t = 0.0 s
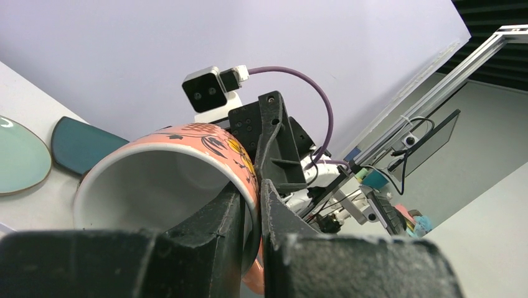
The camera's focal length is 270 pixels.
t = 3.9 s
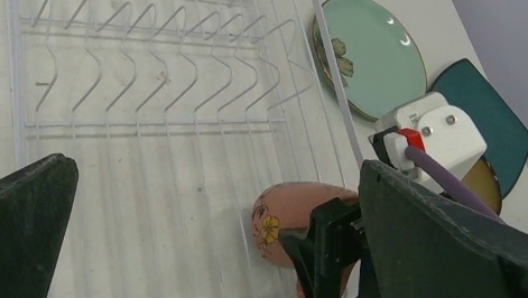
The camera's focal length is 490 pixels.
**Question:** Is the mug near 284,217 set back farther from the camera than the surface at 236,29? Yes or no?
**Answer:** no

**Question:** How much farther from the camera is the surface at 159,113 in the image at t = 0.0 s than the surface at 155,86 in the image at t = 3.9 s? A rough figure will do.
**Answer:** 264mm

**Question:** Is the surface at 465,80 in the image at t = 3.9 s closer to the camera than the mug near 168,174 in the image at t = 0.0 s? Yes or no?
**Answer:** no

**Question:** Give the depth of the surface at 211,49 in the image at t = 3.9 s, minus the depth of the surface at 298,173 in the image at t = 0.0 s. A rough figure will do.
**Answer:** 311mm

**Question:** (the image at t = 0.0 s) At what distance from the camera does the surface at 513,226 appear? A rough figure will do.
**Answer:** 2044mm

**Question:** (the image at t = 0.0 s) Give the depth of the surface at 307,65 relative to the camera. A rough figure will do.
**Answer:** 788mm

